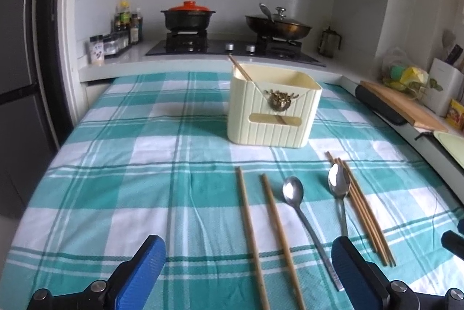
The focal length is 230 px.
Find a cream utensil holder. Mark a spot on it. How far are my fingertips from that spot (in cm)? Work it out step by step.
Where the fingertips would meet: at (246, 236), depth ≈ 13.1 cm
Cream utensil holder: at (272, 109), depth ≈ 38.8 cm
Ahead = object depth - fingertip depth = 38.8 - 13.1 = 25.7 cm
Right of the fingertips ≈ 4.5 cm
Down from the fingertips ≈ -14.9 cm
Straight-line distance = √(ahead² + right² + down²) = √(25.7² + 4.5² + (-14.9)²) = 30.0 cm
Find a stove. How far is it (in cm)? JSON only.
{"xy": [266, 47], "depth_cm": 93.2}
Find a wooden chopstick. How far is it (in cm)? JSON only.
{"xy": [239, 172], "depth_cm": 36.7}
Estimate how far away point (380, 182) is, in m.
0.40
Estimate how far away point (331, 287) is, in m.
0.23
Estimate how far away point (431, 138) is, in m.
0.47
